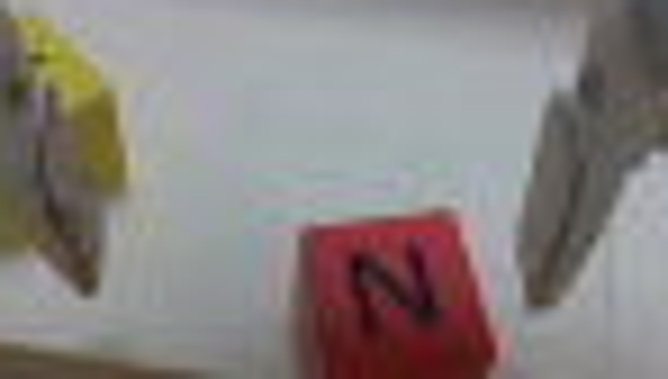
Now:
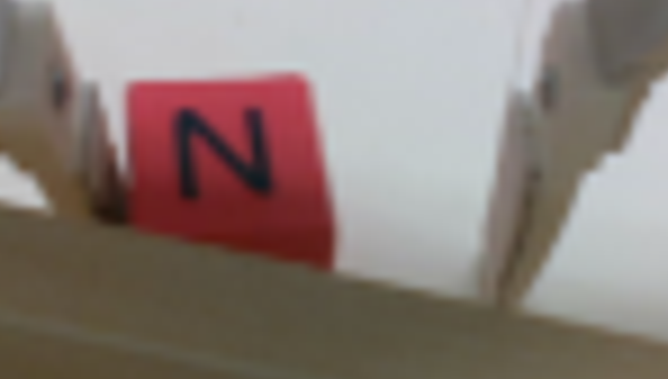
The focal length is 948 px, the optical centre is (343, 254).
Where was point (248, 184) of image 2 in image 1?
[418, 318]
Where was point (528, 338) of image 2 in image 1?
out of view
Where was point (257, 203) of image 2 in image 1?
[429, 334]
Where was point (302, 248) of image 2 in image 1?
[468, 368]
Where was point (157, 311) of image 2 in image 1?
out of view
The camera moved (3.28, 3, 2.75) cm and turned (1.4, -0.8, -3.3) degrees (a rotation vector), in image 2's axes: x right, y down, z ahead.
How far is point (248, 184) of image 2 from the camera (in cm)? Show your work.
In image 1: (418, 318)
Lens distortion: small
With the camera's turn undone = (418, 318) rotated by (-1.4, 0.8, 3.3) degrees = (427, 346)
Disparity in x = 427 - 248 = 179 px
Pixels from centre = 427 - 343 = 84 px
Depth = (focal length * move right - pixels from centre * move ahead) / disparity = (948 * 3.28 - 84 * 2.75) / 179 = (3109.44 - 231) / 179 = 2878.44 / 179 = 16.1 cm
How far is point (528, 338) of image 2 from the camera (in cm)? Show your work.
In image 1: out of view, so can't triangulate
Depth by eye: about 10.9 cm
